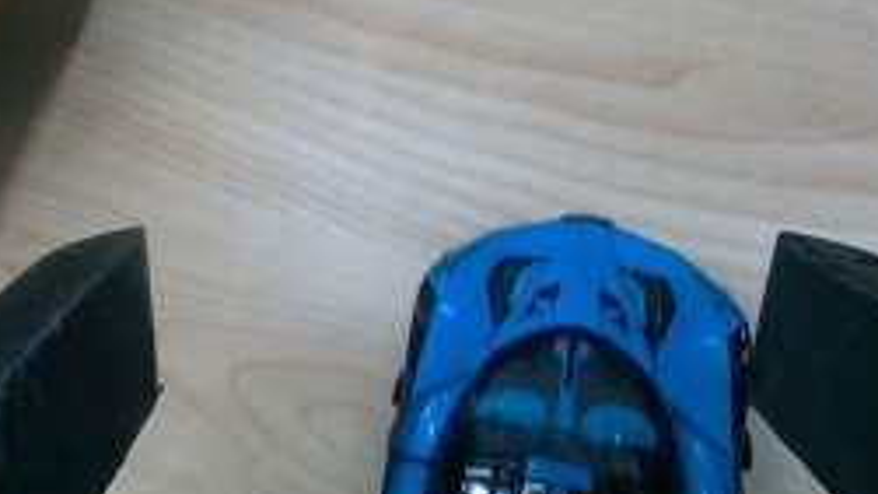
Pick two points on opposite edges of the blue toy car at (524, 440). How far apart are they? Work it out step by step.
True size ≈ 6.4 cm
Edge pixels: (391, 432), (747, 456)
Apparent size = √((747 − 391)² + (456 − 432)²) = 357 px
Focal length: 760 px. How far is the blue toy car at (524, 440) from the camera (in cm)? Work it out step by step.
Distance = focal length × true size ÷ apparent size = 760 × 6.4 ÷ 357 = 13.6 cm
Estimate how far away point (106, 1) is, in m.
0.259
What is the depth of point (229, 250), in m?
0.203
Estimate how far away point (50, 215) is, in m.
0.219
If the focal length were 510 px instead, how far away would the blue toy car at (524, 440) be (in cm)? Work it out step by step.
Distance = focal length × true size ÷ apparent size = 510 × 6.4 ÷ 357 = 9.1 cm
